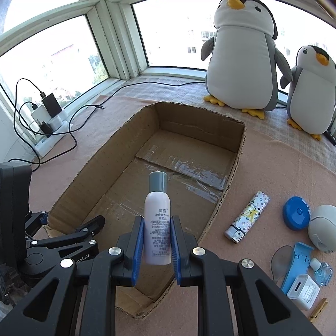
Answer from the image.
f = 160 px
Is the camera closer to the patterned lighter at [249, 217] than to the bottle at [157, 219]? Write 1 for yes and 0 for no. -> 0
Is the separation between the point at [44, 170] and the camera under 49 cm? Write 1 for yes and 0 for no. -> 1
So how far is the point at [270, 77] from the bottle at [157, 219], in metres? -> around 0.344 m
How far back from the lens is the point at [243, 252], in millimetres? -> around 159 mm
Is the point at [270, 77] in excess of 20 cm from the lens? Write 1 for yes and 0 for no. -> 1
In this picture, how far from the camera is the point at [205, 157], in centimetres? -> around 24.6 cm
